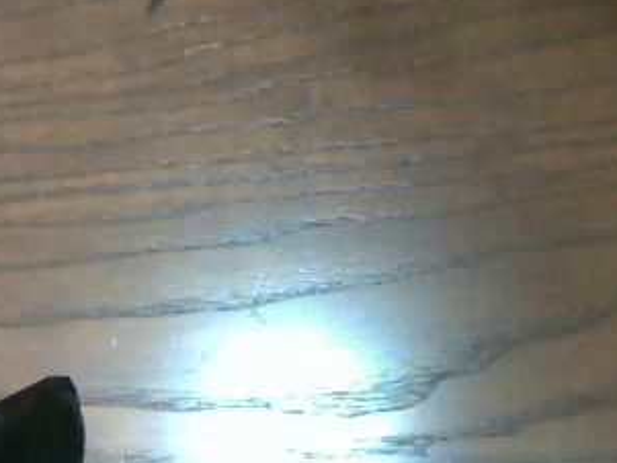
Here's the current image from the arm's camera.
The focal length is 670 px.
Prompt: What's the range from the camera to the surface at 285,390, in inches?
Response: about 7.6 inches

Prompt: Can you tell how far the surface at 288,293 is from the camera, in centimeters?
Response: about 18.5 centimeters

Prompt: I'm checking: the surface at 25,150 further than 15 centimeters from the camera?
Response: yep

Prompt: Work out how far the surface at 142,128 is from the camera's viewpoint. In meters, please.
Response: about 0.181 meters

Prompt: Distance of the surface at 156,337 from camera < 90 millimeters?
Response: nope

